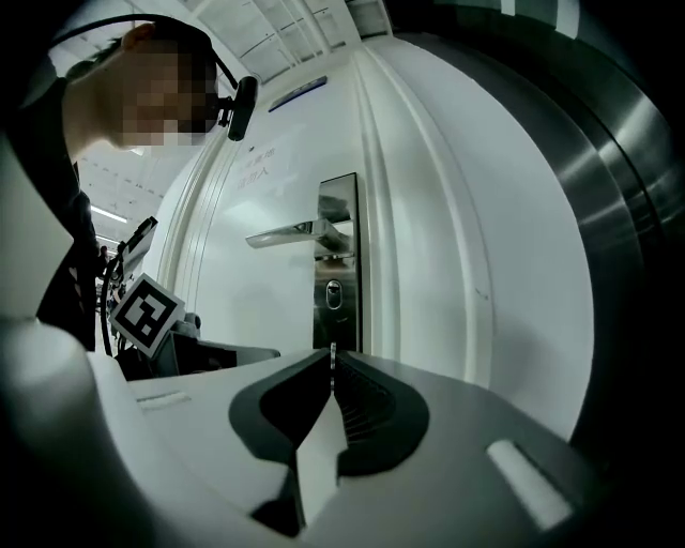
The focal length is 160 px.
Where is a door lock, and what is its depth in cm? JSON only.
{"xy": [334, 294], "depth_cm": 21.3}
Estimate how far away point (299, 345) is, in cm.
23.4
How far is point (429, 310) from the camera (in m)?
0.142
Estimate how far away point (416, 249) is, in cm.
15.9
